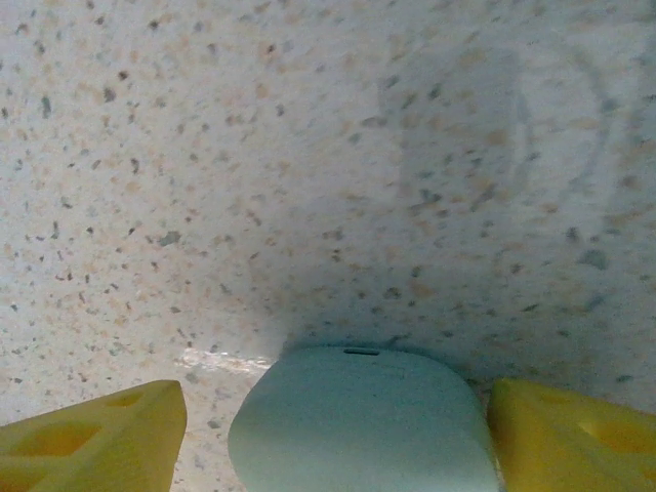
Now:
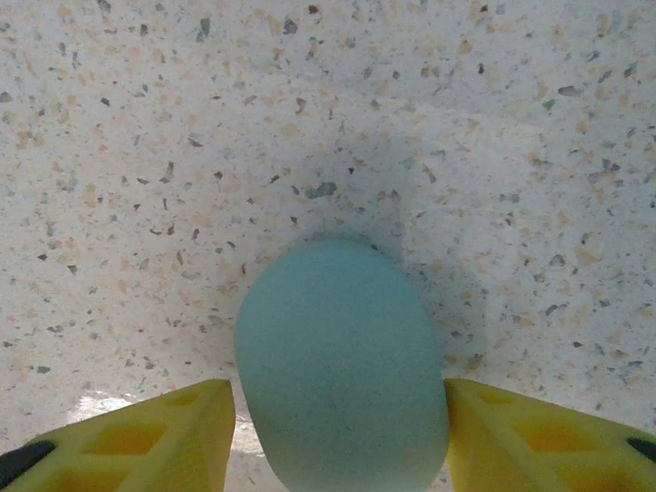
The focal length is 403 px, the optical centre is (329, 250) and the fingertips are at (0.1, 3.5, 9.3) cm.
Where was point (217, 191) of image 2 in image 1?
[93, 243]
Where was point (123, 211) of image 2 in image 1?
[33, 263]
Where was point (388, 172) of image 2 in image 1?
[219, 219]
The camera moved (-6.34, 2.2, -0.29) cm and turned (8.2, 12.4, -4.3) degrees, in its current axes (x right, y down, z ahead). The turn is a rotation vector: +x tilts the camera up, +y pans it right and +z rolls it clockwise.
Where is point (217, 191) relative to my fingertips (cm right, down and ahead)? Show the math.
Match in image 1: (93, 243)
Lens distortion: small
Corrected for the turn = (93, 243) rotated by (-8.2, -12.4, 4.3) degrees = (-46, 280)
Shift in x = -46 - 217 = -263 px
Pixels from centre = -46 - 329 = -375 px
Depth = (focal length * move right - pixels from centre * move ahead) / shift = (403 * (-6.34) - (-375) * (-0.29)) / (-263) = (-2555.02 - 108.75) / (-263) = -2663.77 / (-263) = 10.1 cm
Right of the camera = (x - centre x) * depth / focal length = (217 - 329) * 10.1 / 403 = -2.8 cm
Down from the camera = (y - centre y) * depth / focal length = (191 - 250) * 10.1 / 403 = -1.5 cm
Offset = (right, down, depth) - fingertips = (-2.8, -1.5, 10.1) - (0.1, 3.5, 9.3) = (-2.9, -5.0, 0.8) cm
Between the fingers? no
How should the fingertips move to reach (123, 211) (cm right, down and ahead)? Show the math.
Match in image 1: (33, 263)
Lens distortion: small
Corrected for the turn = (33, 263) rotated by (-8.2, -12.4, 4.3) degrees = (-138, 300)
Shift in x = -138 - 123 = -261 px
Pixels from centre = -138 - 329 = -467 px
Depth = (focal length * move right - pixels from centre * move ahead) / shift = (403 * (-6.34) - (-467) * (-0.29)) / (-261) = (-2555.02 - 135.43) / (-261) = -2690.45 / (-261) = 10.3 cm
Right of the camera = (x - centre x) * depth / focal length = (123 - 329) * 10.3 / 403 = -5.3 cm
Down from the camera = (y - centre y) * depth / focal length = (211 - 250) * 10.3 / 403 = -1.0 cm
Offset = (right, down, depth) - fingertips = (-5.3, -1.0, 10.3) - (0.1, 3.5, 9.3) = (-5.4, -4.5, 1.0) cm
Between the fingers? no
